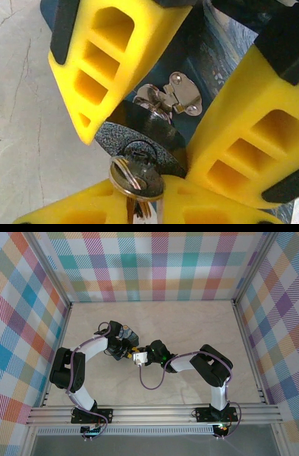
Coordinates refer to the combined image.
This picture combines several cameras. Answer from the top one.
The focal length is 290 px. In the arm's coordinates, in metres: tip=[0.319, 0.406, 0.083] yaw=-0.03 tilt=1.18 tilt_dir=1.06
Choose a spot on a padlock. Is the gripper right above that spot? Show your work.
Padlock: at (128, 135)
Where the gripper would land: (144, 192)
Offset right in the picture ≈ -0.013 m
Offset up in the picture ≈ 0.015 m
Picture right, in the arm's axes = (cos(yaw), sin(yaw)) = (cos(-0.03), sin(-0.03)) = (1.000, -0.030)
Picture up, in the arm's axes = (-sin(yaw), cos(yaw)) = (0.030, 1.000)
Move = offset right * picture right + offset up * picture up = -0.013 * (1.000, -0.030) + 0.015 * (0.030, 1.000) = (-0.013, 0.015) m
New position = tip + move = (0.319, 0.406) + (-0.013, 0.015) = (0.306, 0.421) m
Distance to move = sqrt((-0.013)^2 + 0.015^2) = 0.01985 m
Lined up (within 0.02 m)? 0.01985 < 0.02, so yes
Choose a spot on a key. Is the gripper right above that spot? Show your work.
Key: at (128, 177)
Where the gripper would land: (144, 192)
Offset right in the picture ≈ -0.015 m
Offset up in the picture ≈ 0.002 m
Picture right, in the arm's axes = (cos(yaw), sin(yaw)) = (cos(-0.03), sin(-0.03)) = (1.000, -0.030)
Picture up, in the arm's axes = (-sin(yaw), cos(yaw)) = (0.030, 1.000)
Move = offset right * picture right + offset up * picture up = -0.015 * (1.000, -0.030) + 0.002 * (0.030, 1.000) = (-0.015, 0.002) m
New position = tip + move = (0.319, 0.406) + (-0.015, 0.002) = (0.304, 0.408) m
Distance to move = sqrt((-0.015)^2 + 0.002^2) = 0.015 m
Lined up (within 0.02 m)? 0.015 < 0.02, so yes
